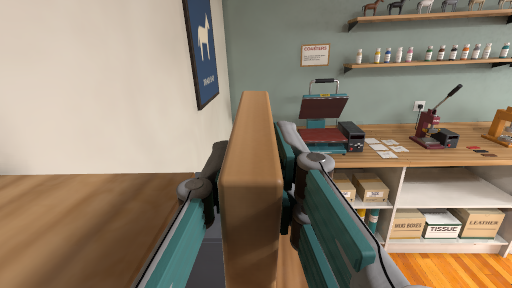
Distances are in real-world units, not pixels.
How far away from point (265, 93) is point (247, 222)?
12.9 cm

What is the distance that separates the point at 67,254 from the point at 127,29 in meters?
0.534

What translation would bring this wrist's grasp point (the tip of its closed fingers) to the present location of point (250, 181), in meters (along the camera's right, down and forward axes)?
(0.000, 0.000, -0.051)

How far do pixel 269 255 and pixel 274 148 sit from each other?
1.78 inches

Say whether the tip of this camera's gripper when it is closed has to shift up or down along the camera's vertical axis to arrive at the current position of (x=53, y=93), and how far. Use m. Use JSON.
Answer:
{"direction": "up", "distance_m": 0.090}

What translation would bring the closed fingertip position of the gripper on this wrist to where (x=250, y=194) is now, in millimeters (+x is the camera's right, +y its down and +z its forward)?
(0, 5, -49)

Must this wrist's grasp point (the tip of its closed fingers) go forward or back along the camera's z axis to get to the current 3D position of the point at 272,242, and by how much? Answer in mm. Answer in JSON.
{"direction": "back", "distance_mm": 39}

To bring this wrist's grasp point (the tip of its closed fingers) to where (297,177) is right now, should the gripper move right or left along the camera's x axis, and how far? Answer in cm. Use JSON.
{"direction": "right", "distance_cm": 1.8}

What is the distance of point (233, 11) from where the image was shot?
66.11 inches

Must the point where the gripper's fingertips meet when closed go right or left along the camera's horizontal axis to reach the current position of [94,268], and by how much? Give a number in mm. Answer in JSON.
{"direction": "left", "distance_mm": 101}

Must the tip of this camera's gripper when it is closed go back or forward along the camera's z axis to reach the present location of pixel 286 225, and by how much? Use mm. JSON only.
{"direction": "back", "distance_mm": 21}

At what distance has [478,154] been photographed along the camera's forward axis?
146.3 cm

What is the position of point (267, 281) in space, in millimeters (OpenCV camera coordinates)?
(5, 62, 102)

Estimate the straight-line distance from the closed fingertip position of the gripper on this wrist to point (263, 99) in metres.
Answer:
0.066

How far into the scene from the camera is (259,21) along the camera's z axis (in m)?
1.697

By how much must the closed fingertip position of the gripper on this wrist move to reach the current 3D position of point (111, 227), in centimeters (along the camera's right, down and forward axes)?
(-11.2, 5.2, 4.8)

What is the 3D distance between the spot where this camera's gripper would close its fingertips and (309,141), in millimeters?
1434

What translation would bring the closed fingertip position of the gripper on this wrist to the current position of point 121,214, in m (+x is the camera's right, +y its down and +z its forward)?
(-0.113, 0.047, 0.062)

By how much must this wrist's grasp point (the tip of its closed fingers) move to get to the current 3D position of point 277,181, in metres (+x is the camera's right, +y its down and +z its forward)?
(0.009, 0.000, -0.051)

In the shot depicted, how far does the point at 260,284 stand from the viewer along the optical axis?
0.103m
